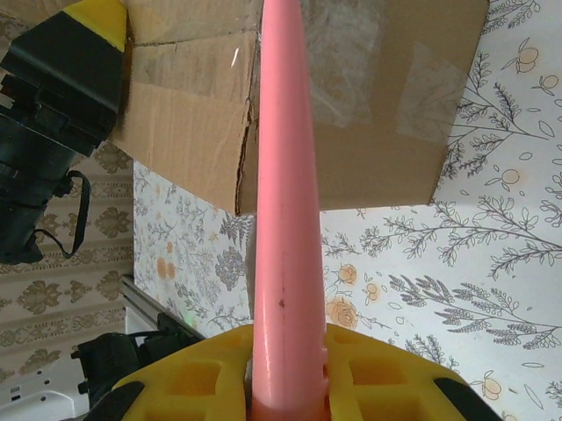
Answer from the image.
> What is the distance between the camera and the point at <437, 247> (mm)? Just the number.
240
> What is the distance between the camera and the point at <280, 371> (mm)? Just the number.
62
> What is the distance between the camera and the point at <438, 263> (mm)? Just the number.
239
> What is the distance between the camera and the point at <422, 20> (mm)? Just the number.
179
> What is the distance between the camera and the point at <219, 330> (mm)? Just the number.
465
> What is the distance between the camera and the point at <162, 128> (mm)? Just the number.
186
> is the point at <45, 337> closer than 1500 mm to the camera
yep
> How far apart are the point at <45, 337> and the point at <280, 371> in real space, point to point (mm)? Just the number.
812
